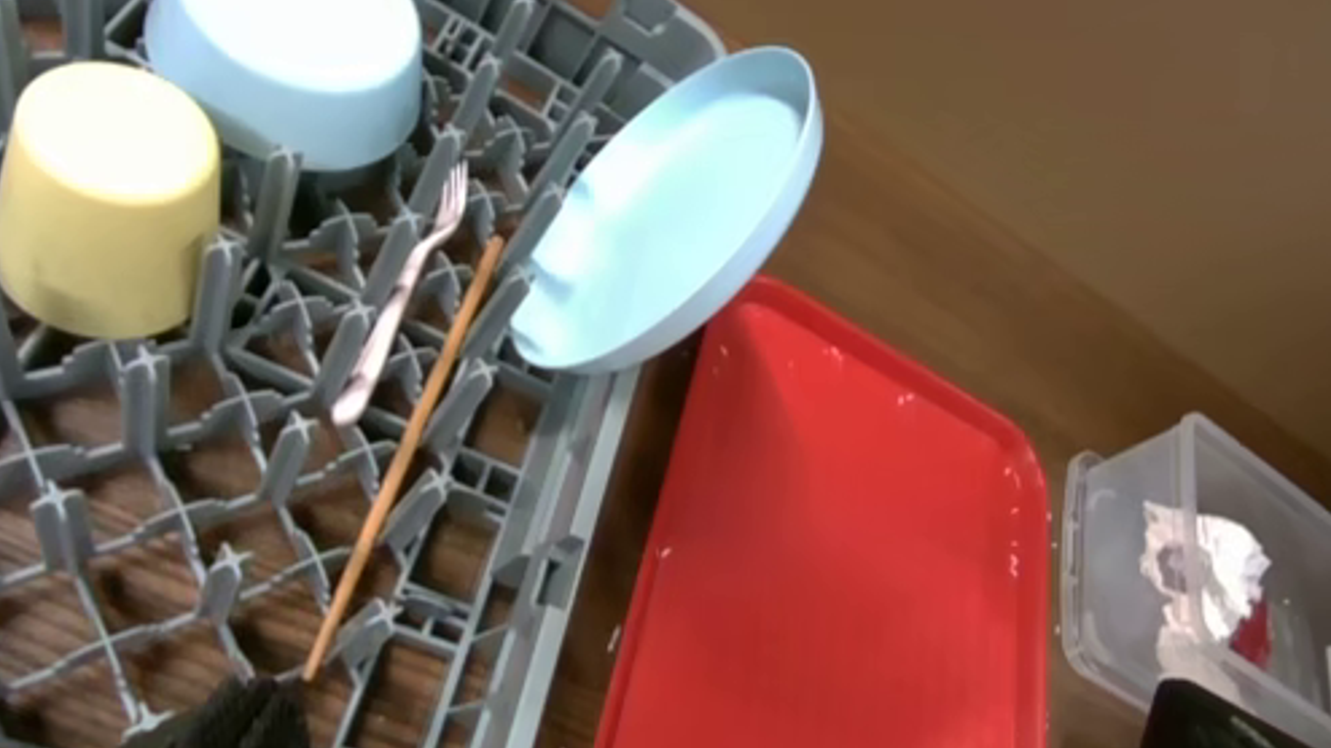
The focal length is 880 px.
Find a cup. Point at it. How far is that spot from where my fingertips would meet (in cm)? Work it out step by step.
Where the fingertips would meet: at (715, 725), depth ≈ 9.5 cm
Cup: at (106, 227), depth ≈ 28.9 cm
Forward = object depth - fingertip depth = 28.9 - 9.5 = 19.4 cm
Right of the fingertips ≈ -20.6 cm
Down from the fingertips ≈ -9.7 cm
Straight-line distance = √(forward² + right² + down²) = √(19.4² + (-20.6)² + (-9.7)²) = 29.9 cm
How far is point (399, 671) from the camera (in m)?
0.376
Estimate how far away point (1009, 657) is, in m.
0.581
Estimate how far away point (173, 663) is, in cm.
33.3
